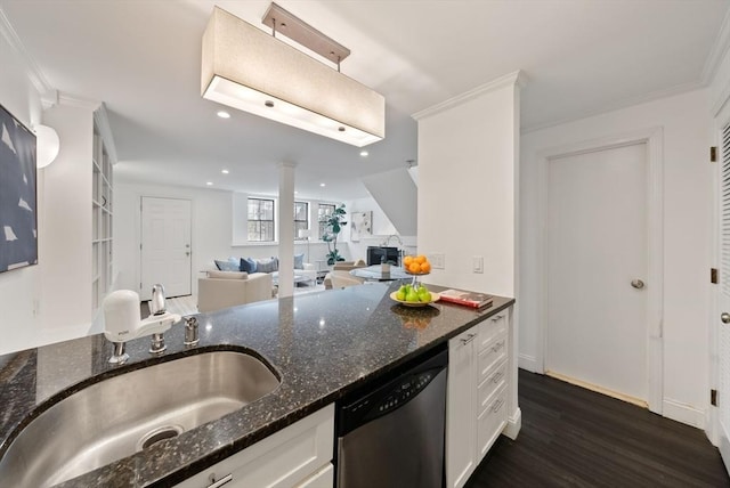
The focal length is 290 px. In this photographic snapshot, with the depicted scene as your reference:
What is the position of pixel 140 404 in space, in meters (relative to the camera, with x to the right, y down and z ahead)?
(-0.75, 0.54, 0.96)

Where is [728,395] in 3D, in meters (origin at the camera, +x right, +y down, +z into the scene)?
(2.01, 0.83, 1.58)

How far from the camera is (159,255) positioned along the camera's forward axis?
19.8 ft

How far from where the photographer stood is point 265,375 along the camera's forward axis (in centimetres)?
101

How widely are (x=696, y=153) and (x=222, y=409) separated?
3.19 metres

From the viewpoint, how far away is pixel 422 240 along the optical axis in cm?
240

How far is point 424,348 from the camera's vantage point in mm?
1108

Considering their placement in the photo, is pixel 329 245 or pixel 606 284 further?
pixel 329 245

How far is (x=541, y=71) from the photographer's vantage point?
182 centimetres

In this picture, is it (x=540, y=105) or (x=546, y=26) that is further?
(x=540, y=105)

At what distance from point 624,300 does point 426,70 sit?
2.39 metres

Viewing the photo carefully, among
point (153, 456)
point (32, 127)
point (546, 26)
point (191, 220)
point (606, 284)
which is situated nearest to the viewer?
point (153, 456)

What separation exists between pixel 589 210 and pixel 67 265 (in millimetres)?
4286

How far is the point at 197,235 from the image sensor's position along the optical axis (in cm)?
653

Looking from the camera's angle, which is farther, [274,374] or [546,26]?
[546,26]

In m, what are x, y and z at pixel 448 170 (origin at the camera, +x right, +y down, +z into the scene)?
(0.65, -0.57, 2.22)

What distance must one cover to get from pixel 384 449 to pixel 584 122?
2898 mm

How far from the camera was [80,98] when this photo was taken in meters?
2.21

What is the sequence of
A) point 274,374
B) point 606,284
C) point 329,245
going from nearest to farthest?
point 274,374 < point 606,284 < point 329,245

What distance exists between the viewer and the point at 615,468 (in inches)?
63.9

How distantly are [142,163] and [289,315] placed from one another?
4.24 m

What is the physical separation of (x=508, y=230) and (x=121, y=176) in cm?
636

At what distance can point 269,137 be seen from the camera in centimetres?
308
